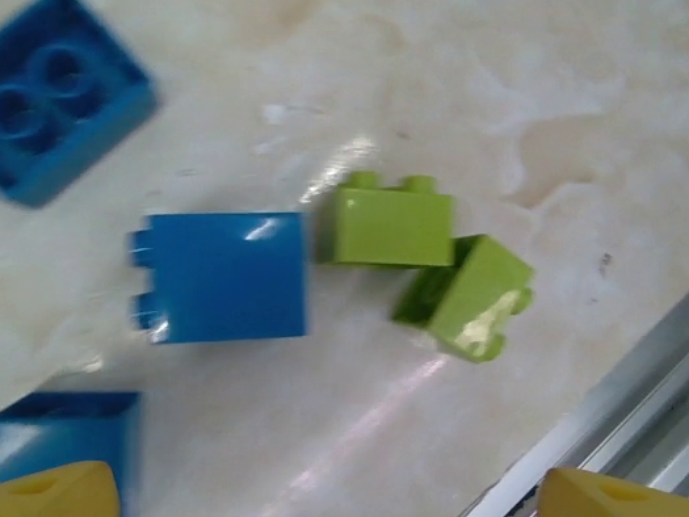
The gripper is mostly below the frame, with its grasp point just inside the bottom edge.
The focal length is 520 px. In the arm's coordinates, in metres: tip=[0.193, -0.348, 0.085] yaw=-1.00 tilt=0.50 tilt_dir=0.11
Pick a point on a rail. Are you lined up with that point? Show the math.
Rail: at (647, 379)
Where the gripper would land: (273, 409)
Error right in the image: about 0.138 m
Error up in the image: about 0.005 m
Image right, in the arm's axes = (cos(yaw), sin(yaw)) = (cos(-1.00), sin(-1.00)) = (0.540, -0.841)
Image up, in the arm's axes = (-sin(yaw), cos(yaw)) = (0.841, 0.540)
Move = error right * image right + error up * image up = 0.138 * (0.540, -0.841) + 0.005 * (0.841, 0.540) = (0.079, -0.113) m
Goal = tip + move = (0.193, -0.348) + (0.079, -0.113) = (0.272, -0.461) m
Distance to move = sqrt(0.079^2 + (-0.113)^2) = 0.138 m
Lined up (within 0.02 m)? 0.138 >= 0.02, so no
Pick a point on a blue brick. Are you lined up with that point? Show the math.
Blue brick: at (229, 277)
Where the gripper would land: (273, 409)
Error right in the image: about -0.016 m
Error up in the image: about 0.040 m
Image right, in the arm's axes = (cos(yaw), sin(yaw)) = (cos(-1.00), sin(-1.00)) = (0.540, -0.841)
Image up, in the arm's axes = (-sin(yaw), cos(yaw)) = (0.841, 0.540)
Move = error right * image right + error up * image up = -0.016 * (0.540, -0.841) + 0.040 * (0.841, 0.540) = (0.025, 0.035) m
Goal = tip + move = (0.193, -0.348) + (0.025, 0.035) = (0.218, -0.313) m
Distance to move = sqrt(0.025^2 + 0.035^2) = 0.043 m
Lined up (within 0.02 m)? 0.043 >= 0.02, so no
